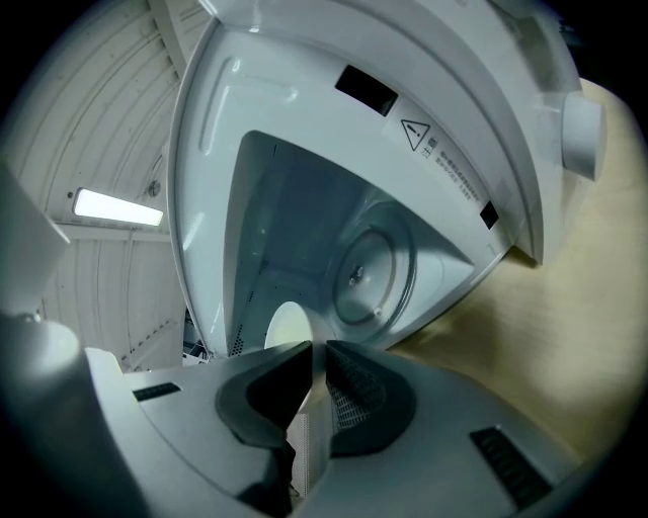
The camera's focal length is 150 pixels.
(1) Let me know the depth of point (340, 212). Reply in plain English.
Solution: In this image, the depth of point (340, 212) is roughly 33.5 centimetres.
(2) Compute the norm of the vector from point (401, 252) to point (434, 202). Reply in plain English.
Solution: The direct distance between point (401, 252) and point (434, 202) works out to 13.0 centimetres.
(3) Which object lies further away from the lens, point (219, 244) or point (424, 283)? Reply in plain English.
Solution: Of point (219, 244) and point (424, 283), the more remote from the camera is point (424, 283).
(4) Camera-to-point (385, 297) range? Reply in plain English.
Solution: In this image, the depth of point (385, 297) is roughly 19.0 centimetres.
(5) Please tell me whether point (309, 175) or point (434, 202) is farther from the camera. Reply in plain English.
Solution: Between point (309, 175) and point (434, 202), the object deeper in the scene is point (309, 175).
(6) From the viewpoint of this shot, is point (401, 252) under 40 centimetres away?
Solution: Yes.
